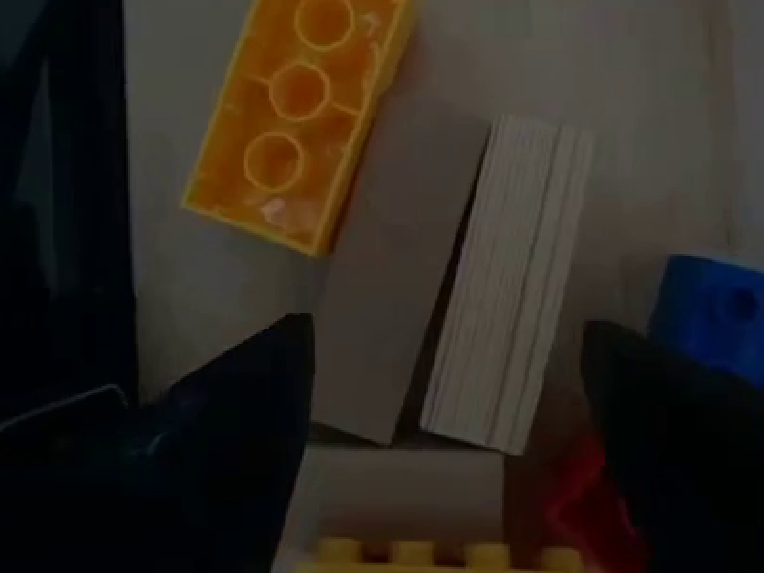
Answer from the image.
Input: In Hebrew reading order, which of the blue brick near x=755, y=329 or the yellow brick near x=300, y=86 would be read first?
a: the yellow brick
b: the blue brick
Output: b
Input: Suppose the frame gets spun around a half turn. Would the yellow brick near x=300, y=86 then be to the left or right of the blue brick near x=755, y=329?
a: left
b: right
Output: b
